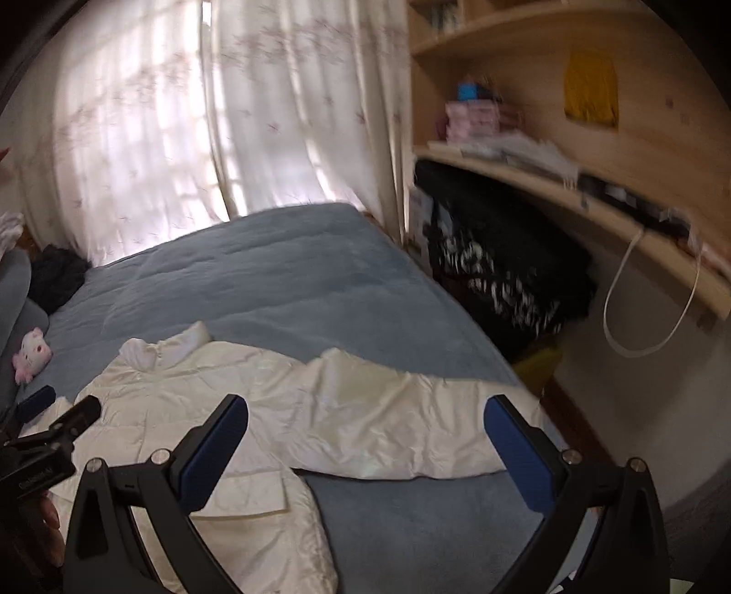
further back: pixel column 215, row 290 or pixel column 322, row 125 ... Pixel column 322, row 125
further back: pixel column 298, row 161 or pixel column 512, row 222 ... Pixel column 298, row 161
further back: pixel column 274, row 462 or pixel column 162, row 135 ... Pixel column 162, row 135
